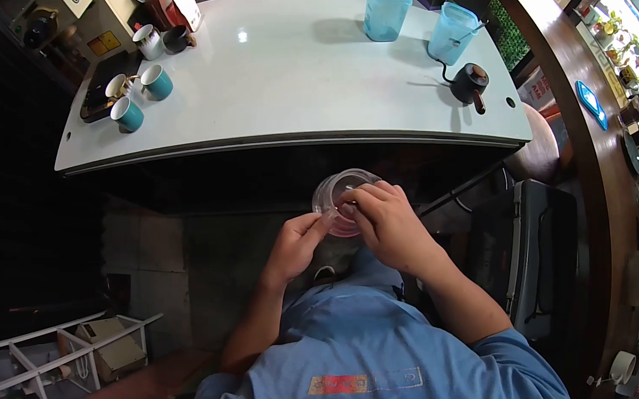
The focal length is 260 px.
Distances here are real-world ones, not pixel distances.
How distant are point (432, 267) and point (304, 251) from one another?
6.40 inches

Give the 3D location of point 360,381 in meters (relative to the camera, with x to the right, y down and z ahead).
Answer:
(0.037, 0.166, 0.197)

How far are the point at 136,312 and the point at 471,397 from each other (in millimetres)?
1724

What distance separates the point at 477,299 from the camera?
28.7cm

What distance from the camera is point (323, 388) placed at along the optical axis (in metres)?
0.193

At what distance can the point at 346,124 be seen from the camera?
54.9cm

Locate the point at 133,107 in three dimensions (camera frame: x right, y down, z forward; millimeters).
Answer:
(-480, -240, 523)

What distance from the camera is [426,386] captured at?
173mm

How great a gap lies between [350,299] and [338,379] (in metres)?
0.197

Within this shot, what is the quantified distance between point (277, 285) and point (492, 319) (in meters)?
0.313

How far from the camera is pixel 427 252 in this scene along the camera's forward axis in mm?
284

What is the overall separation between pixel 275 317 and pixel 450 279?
0.258 m

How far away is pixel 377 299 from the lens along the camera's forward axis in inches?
15.31

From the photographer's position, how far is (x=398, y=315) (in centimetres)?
32.2

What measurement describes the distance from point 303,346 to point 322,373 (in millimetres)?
60

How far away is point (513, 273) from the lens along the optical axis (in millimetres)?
602

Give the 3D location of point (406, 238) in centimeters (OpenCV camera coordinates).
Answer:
(9.8, 4.4, 28.3)

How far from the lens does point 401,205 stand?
0.992ft
